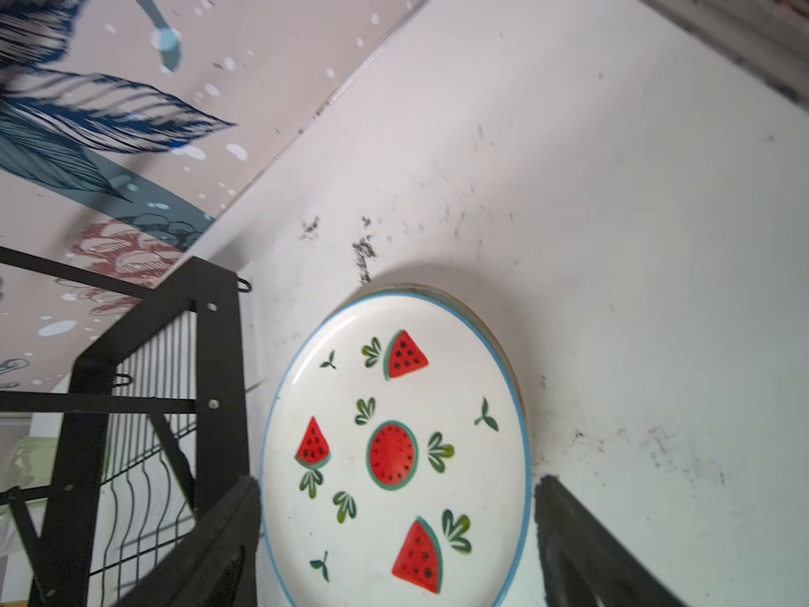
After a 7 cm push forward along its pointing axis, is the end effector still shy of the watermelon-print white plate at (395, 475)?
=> yep
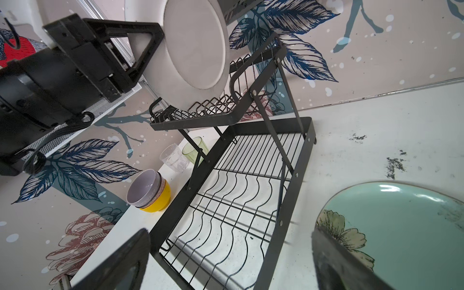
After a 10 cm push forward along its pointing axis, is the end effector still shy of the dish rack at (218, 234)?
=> yep
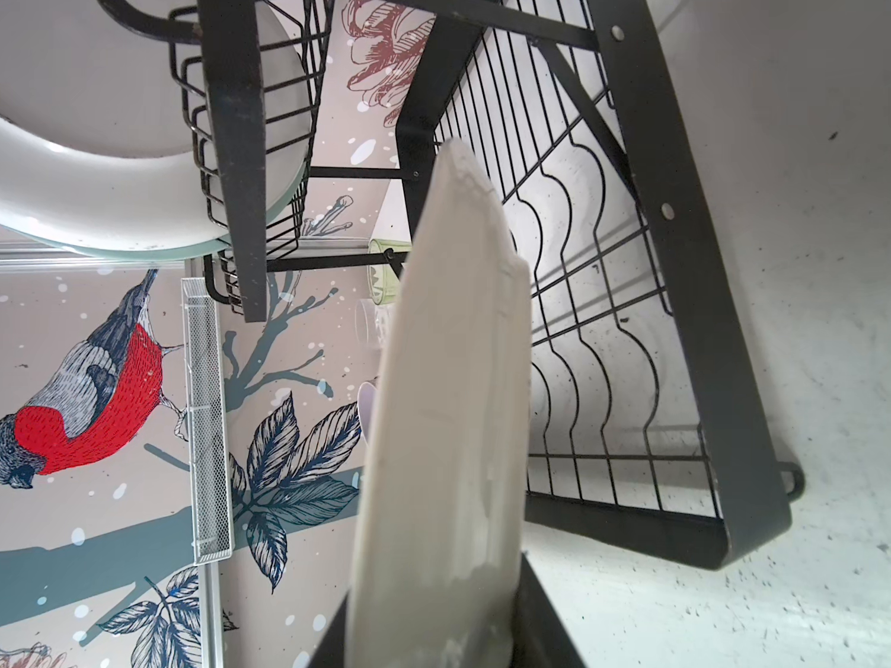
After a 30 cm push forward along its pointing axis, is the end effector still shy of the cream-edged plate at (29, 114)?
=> nope
